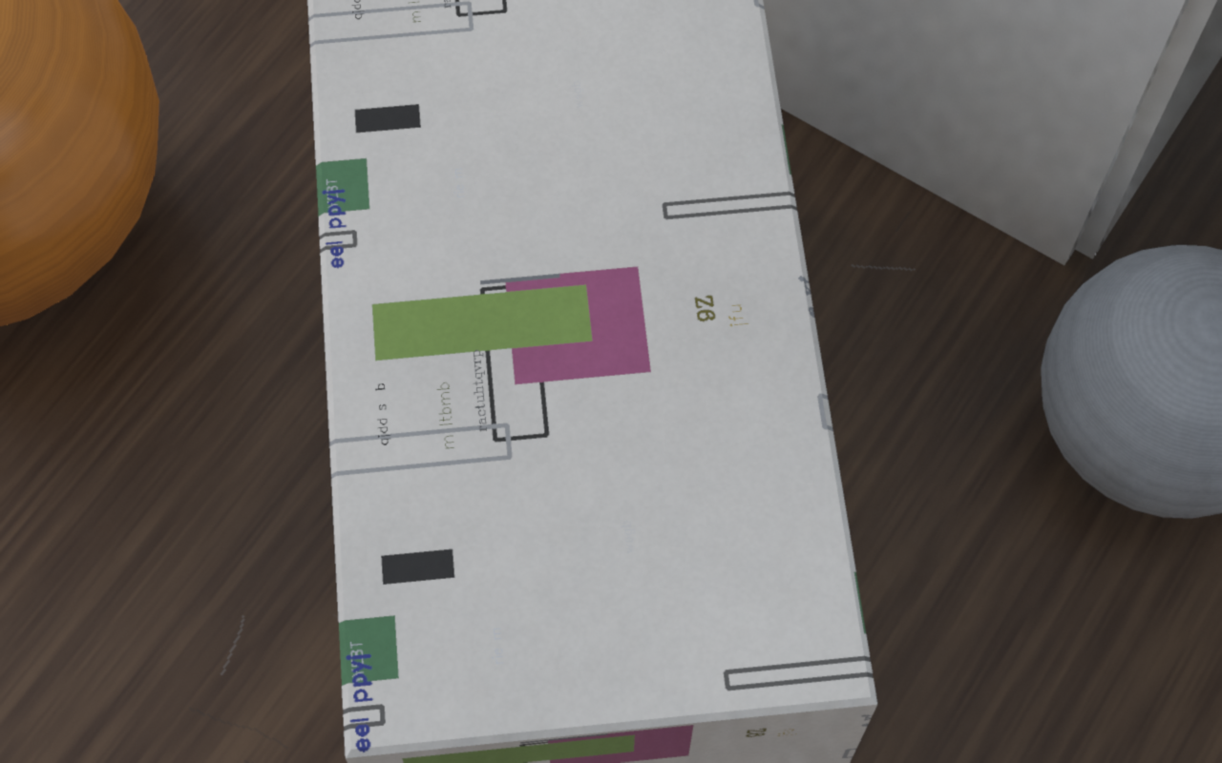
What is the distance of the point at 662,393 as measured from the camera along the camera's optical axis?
0.846 feet

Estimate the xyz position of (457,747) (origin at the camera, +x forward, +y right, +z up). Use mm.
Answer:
(240, -18, -44)

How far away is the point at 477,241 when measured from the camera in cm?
26.7

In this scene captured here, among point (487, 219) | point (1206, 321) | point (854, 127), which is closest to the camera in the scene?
point (487, 219)

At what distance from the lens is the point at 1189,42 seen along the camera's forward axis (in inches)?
11.26

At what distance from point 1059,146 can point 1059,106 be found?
0.033 ft

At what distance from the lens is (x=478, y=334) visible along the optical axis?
0.261 metres

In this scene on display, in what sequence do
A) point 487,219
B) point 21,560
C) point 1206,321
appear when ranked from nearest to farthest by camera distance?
point 487,219, point 1206,321, point 21,560

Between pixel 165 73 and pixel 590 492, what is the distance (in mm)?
151

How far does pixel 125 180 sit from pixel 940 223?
139 mm

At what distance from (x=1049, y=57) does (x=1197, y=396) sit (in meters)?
0.056

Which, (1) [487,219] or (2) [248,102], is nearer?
(1) [487,219]

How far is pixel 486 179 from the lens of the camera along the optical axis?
10.66 inches

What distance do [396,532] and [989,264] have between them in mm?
139

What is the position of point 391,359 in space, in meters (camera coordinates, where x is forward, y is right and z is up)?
(0.260, -0.029, 0.003)

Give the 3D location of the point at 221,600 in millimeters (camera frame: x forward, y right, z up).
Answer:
(320, -63, -35)

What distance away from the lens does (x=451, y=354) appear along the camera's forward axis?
0.260 m

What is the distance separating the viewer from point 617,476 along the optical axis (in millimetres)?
253

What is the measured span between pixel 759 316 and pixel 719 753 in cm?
5.7

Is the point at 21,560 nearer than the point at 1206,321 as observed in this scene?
No

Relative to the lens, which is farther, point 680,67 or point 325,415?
point 325,415

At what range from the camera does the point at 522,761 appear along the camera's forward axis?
249 millimetres

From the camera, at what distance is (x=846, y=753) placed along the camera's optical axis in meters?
0.264
